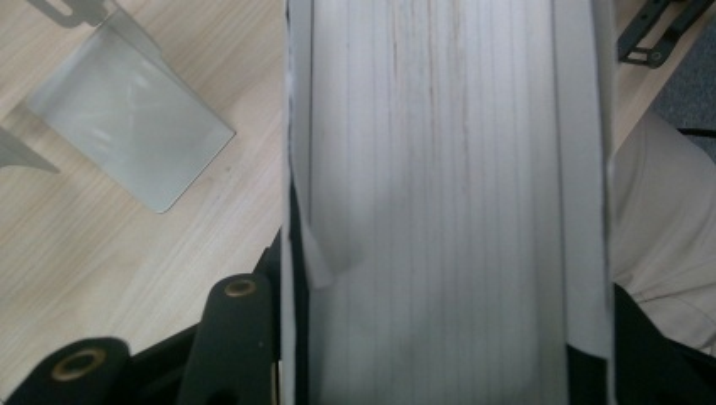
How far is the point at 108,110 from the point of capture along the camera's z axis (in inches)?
10.83

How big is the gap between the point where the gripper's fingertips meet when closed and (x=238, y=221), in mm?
188

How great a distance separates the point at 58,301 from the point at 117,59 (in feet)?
0.604

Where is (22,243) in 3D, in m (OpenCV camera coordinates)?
(-0.243, 0.030, 0.263)

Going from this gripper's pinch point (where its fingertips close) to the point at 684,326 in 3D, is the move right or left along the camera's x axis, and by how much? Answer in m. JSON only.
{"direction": "right", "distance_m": 0.286}

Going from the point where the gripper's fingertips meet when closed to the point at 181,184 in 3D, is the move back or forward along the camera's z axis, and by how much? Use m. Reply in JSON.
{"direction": "forward", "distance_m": 0.160}

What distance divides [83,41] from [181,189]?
0.457 ft

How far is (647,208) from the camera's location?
350 millimetres

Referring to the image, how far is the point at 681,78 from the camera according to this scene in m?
1.036

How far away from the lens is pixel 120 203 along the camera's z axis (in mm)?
270

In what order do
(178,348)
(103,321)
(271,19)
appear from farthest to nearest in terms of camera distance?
(271,19)
(103,321)
(178,348)

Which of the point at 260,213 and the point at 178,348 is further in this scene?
the point at 260,213

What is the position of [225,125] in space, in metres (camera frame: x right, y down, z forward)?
(-0.101, -0.059, 0.279)

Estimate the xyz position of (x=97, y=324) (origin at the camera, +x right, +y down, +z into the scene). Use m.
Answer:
(-0.187, 0.088, 0.261)

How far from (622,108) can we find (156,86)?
1.228 feet

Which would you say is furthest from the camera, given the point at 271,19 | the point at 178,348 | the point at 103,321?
the point at 271,19

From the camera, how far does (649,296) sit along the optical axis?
1.139 feet

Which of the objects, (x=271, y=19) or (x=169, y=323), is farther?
(x=271, y=19)

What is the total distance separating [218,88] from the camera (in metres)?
0.283

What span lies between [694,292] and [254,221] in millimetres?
403

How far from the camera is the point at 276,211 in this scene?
0.905 ft

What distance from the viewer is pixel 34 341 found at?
0.257m

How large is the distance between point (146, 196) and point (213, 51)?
0.404 feet

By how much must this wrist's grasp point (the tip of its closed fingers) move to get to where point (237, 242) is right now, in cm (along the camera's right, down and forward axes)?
(-10.0, 2.2, 15.9)

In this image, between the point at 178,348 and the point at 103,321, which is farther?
the point at 103,321

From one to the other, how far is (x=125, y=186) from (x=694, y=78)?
140.7cm

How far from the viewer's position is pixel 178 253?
26.9 cm
